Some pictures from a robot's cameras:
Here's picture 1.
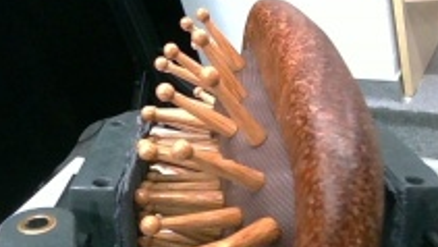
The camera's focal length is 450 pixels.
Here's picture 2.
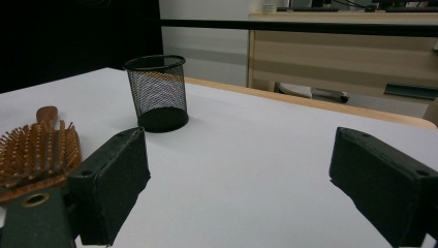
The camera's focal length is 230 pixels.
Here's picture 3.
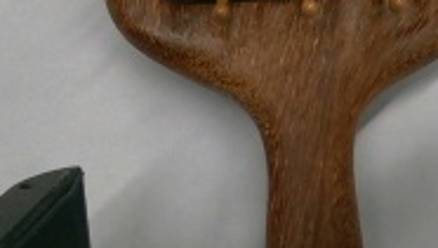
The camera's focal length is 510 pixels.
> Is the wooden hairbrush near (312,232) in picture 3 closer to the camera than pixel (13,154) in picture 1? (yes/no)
Yes.
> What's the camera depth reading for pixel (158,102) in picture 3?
4.6in.
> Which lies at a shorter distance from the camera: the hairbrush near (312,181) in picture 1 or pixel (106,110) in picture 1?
The hairbrush near (312,181) in picture 1.
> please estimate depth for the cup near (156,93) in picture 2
12.3in.
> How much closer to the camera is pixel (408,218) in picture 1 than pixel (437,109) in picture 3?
1.3in.
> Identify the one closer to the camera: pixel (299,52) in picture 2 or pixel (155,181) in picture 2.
Pixel (155,181) in picture 2.
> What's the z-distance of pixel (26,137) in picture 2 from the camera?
10.5in.
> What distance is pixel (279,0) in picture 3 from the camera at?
4.1in.
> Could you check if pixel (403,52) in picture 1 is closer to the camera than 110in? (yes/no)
Yes.
